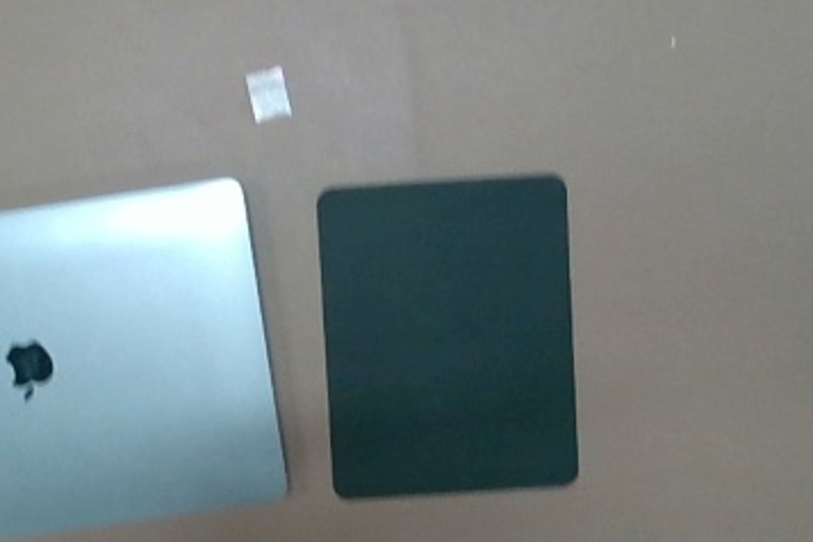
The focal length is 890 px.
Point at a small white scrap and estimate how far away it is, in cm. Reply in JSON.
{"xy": [267, 85], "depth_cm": 57.4}
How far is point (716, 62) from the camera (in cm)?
57.2
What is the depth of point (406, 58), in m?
0.57
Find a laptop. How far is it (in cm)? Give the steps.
Location: (48, 367)
Edge pixels: (12, 212), (59, 530)
Apparent size = √((59 − 12)² + (530 − 212)²) = 321 px
Actual size ≈ 21.0 cm
Distance from the camera = focal length × actual size / apparent size = 890 × 21.0 / 321 = 58.2 cm
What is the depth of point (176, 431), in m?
0.57
